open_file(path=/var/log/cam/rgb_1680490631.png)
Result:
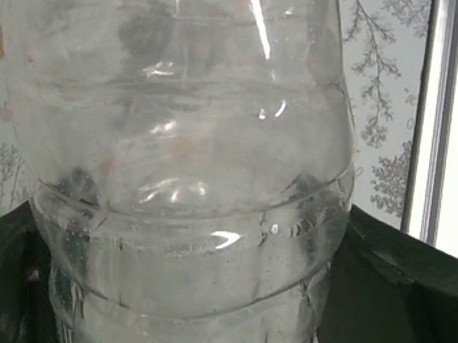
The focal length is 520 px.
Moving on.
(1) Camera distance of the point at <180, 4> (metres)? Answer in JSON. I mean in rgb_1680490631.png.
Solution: {"answer_m": 0.068}
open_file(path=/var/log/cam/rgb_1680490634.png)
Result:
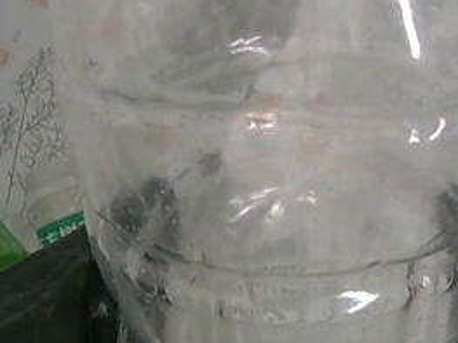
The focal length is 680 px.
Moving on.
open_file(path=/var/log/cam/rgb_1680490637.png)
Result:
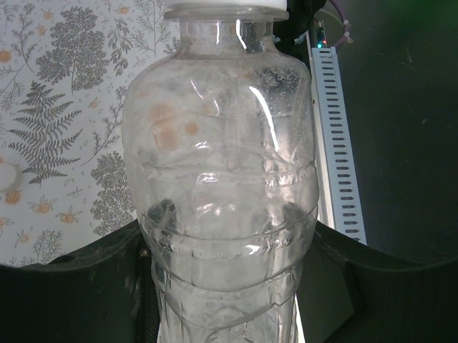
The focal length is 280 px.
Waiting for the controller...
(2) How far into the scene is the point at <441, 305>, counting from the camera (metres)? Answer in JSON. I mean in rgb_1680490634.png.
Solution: {"answer_m": 0.066}
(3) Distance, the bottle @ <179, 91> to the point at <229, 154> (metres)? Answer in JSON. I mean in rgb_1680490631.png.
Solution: {"answer_m": 0.011}
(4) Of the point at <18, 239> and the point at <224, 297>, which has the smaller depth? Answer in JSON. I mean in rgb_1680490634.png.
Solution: {"answer": "point at <224, 297>"}
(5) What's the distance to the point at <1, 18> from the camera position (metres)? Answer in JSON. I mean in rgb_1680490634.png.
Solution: {"answer_m": 0.371}
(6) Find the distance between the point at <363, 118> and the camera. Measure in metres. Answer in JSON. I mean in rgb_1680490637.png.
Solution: {"answer_m": 0.424}
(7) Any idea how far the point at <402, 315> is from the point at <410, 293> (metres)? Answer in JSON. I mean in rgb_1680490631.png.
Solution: {"answer_m": 0.004}
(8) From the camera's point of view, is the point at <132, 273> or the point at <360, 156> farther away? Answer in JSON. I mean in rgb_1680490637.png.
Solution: {"answer": "point at <360, 156>"}
